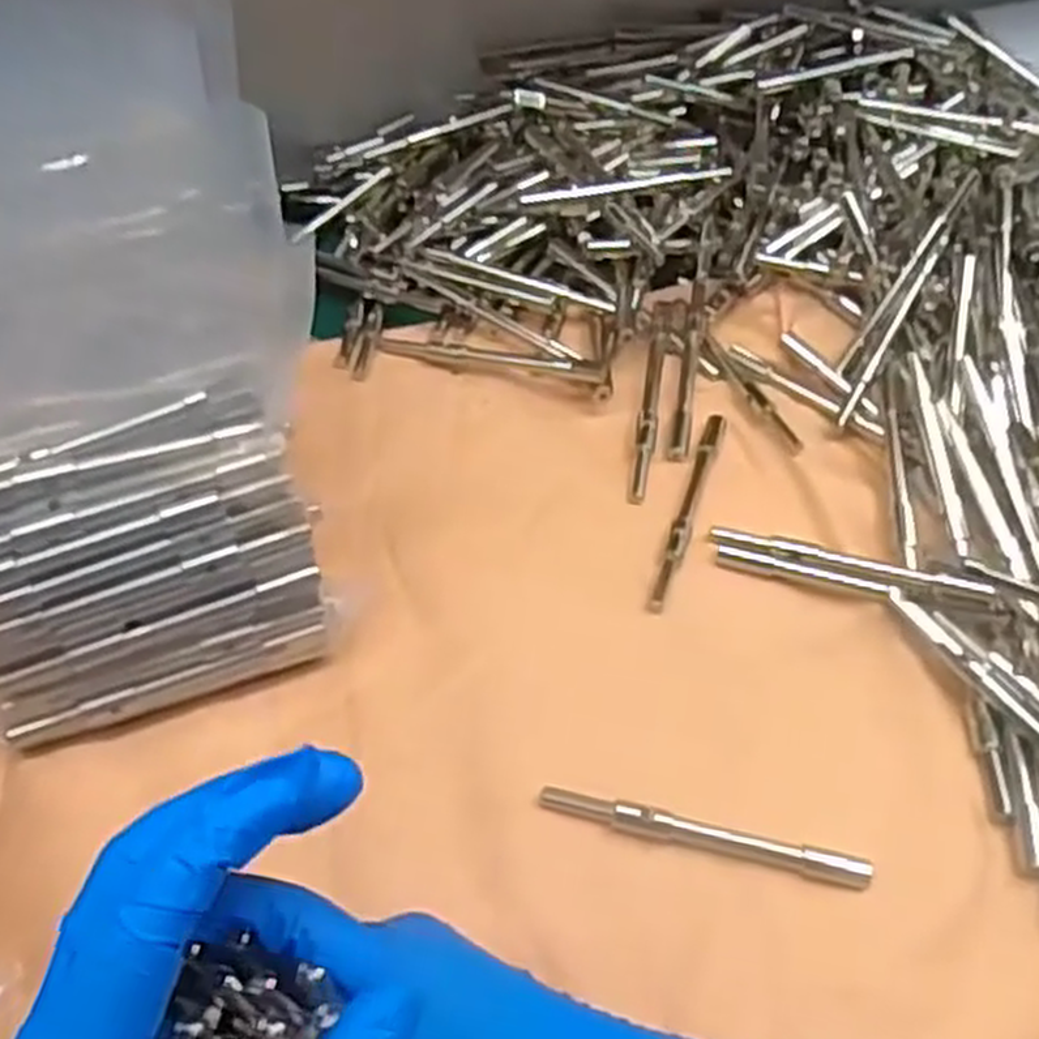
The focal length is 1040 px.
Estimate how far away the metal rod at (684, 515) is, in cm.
44.6
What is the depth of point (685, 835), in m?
0.350
